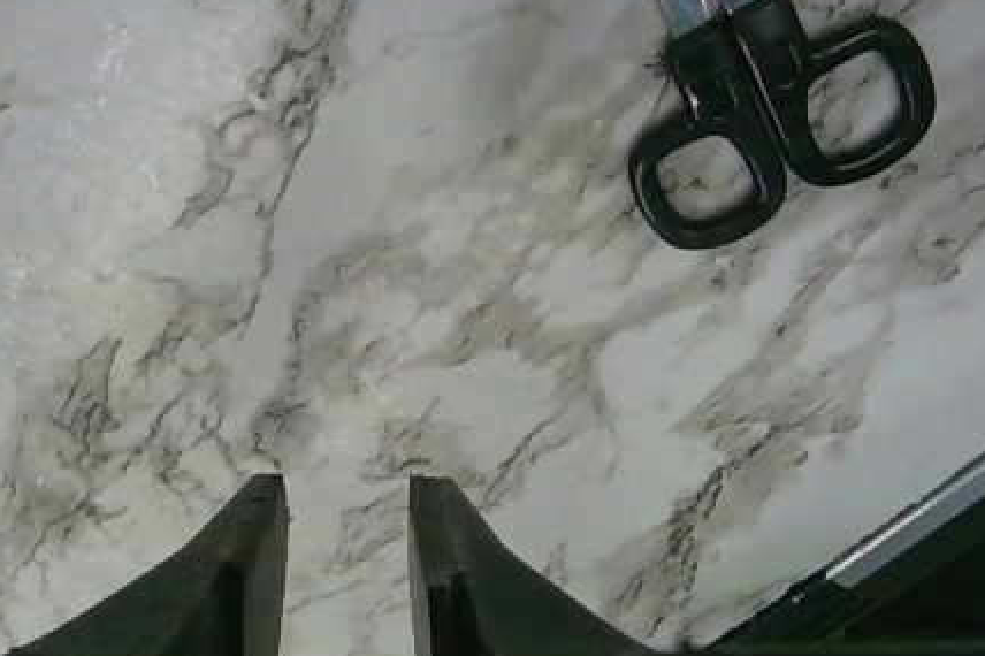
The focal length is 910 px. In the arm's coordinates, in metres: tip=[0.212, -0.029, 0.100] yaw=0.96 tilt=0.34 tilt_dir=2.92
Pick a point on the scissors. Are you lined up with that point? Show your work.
Scissors: at (744, 65)
Where the gripper would land: (402, 263)
Gap right in the image ≈ 0.072 m
Gap up in the image ≈ 0.051 m
Image right, in the arm's axes = (cos(yaw), sin(yaw)) = (cos(0.96), sin(0.96)) = (0.574, 0.819)
Image up, in the arm's axes = (-sin(yaw), cos(yaw)) = (-0.819, 0.574)
Move = gap right × image right + gap up × image up = 0.072 × (0.574, 0.819) + 0.051 × (-0.819, 0.574) = (0.000, 0.088) m
New position = tip + move = (0.212, -0.029) + (0.000, 0.088) = (0.212, 0.059) m
Length of the move = √(0.000² + 0.088²) = 0.088 m
Lined up (within 0.02 m)? 0.088 ≥ 0.02, so no
